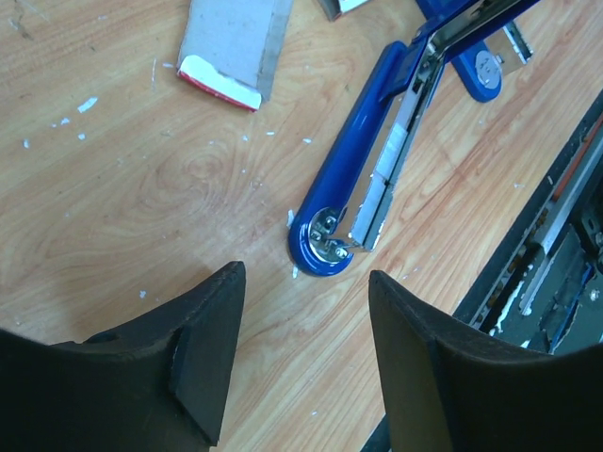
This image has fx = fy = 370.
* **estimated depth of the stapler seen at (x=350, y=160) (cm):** 20
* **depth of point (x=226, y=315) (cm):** 12
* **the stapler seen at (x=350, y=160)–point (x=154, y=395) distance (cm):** 16
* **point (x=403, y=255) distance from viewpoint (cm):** 22
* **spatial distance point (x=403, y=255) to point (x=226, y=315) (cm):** 13
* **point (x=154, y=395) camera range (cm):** 7
